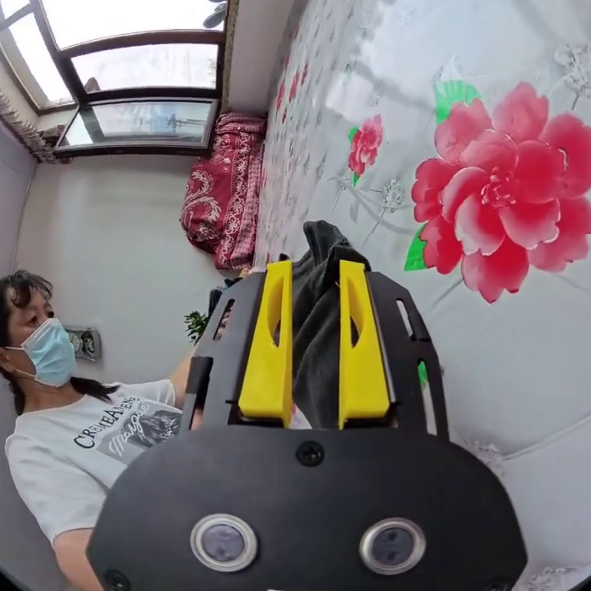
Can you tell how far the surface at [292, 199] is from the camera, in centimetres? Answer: Approx. 54.0 centimetres.
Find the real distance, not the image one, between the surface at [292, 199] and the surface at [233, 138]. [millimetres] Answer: Approx. 1205 millimetres.
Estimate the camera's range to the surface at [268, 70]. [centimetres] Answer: Approx. 99.9 centimetres.
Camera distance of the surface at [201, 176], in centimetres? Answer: Approx. 137.3 centimetres.
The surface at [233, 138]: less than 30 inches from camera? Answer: No.
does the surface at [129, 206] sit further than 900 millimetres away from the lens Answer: Yes.
